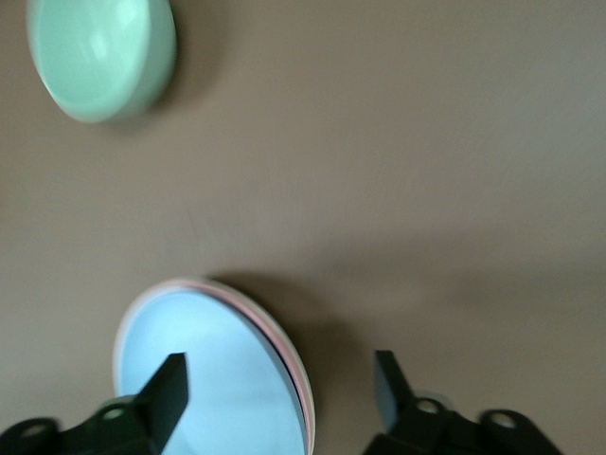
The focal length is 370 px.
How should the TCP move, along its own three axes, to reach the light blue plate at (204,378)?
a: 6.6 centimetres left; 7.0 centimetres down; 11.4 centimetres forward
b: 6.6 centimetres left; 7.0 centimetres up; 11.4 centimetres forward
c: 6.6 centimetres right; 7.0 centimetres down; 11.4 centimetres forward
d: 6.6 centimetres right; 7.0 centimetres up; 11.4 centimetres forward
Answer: a
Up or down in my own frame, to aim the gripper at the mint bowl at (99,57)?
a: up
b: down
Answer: a
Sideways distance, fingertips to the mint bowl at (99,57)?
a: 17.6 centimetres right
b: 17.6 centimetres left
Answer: b
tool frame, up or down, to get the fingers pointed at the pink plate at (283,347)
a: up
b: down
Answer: b
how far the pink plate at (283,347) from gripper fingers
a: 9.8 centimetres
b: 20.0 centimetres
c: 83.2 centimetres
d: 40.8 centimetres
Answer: a
